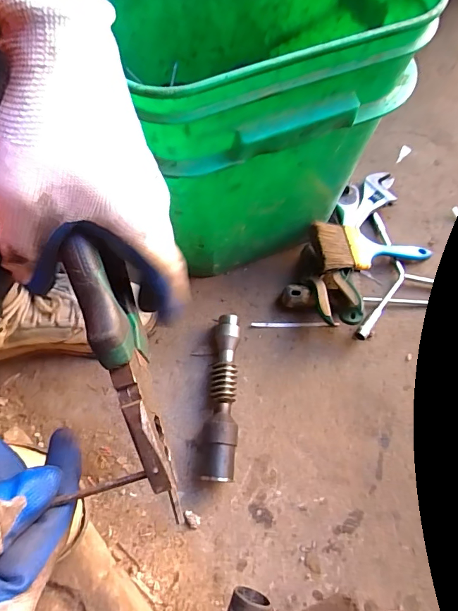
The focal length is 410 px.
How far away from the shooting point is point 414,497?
506 millimetres

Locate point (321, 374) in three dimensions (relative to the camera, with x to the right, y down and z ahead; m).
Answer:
(0.128, 0.096, 0.558)

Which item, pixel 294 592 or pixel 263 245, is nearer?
pixel 294 592

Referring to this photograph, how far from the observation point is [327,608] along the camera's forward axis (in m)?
0.461

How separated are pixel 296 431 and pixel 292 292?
186mm

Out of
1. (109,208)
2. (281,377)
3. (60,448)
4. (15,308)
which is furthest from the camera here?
(281,377)

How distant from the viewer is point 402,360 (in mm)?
570

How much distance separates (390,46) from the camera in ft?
1.063

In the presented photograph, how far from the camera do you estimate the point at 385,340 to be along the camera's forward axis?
0.578 m

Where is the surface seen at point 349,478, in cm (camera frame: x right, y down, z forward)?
(15.2, 21.9, 51.2)

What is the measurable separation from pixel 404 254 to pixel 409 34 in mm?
331

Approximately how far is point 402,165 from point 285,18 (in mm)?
295

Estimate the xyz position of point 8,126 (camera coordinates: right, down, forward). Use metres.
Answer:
(-0.095, -0.077, 0.175)

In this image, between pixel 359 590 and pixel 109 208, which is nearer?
pixel 109 208

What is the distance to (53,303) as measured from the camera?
0.475 metres

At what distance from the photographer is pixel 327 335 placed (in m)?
0.578

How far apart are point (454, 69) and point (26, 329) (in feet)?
2.771

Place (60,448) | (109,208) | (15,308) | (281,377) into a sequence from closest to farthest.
(109,208)
(60,448)
(15,308)
(281,377)

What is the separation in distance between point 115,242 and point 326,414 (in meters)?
0.420

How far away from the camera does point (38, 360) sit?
1.814 feet

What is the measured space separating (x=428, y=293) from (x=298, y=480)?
1.078 feet

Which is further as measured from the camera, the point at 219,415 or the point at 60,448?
the point at 219,415

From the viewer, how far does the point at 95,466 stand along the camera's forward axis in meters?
0.506
